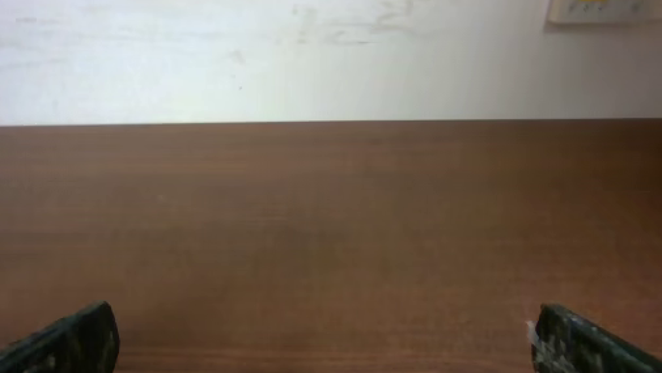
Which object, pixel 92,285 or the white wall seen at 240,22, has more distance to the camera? Seen from the camera, of pixel 92,285 and the white wall seen at 240,22 the further one is the white wall seen at 240,22.
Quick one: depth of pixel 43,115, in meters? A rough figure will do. From where the picture was taken, pixel 43,115 is about 0.60 meters away.
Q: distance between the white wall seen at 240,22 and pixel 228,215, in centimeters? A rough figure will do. distance from the white wall seen at 240,22 to pixel 228,215 is roughly 28 centimeters
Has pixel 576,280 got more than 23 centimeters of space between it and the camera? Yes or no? yes
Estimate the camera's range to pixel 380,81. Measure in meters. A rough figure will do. The camera is separated from pixel 380,81 by 0.60 meters.
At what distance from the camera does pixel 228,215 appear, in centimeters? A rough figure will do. The camera sees pixel 228,215 at a depth of 43 centimeters.
